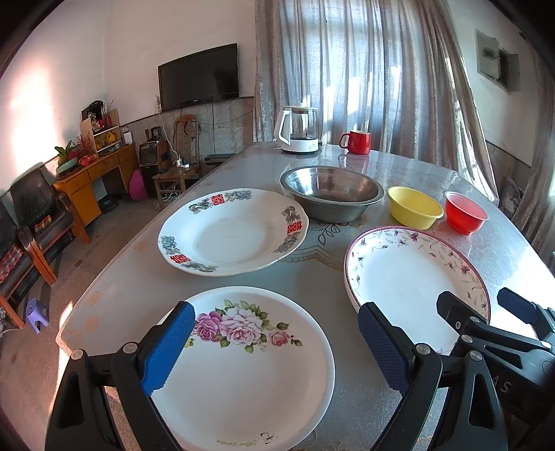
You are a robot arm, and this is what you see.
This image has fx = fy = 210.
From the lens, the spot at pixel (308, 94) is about 151 centimetres away.
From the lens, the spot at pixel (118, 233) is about 175 centimetres away.
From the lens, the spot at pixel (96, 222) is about 196 centimetres away.
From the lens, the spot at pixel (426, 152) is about 137 centimetres away.
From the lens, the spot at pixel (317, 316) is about 20 centimetres away.
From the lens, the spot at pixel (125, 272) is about 25 centimetres away.
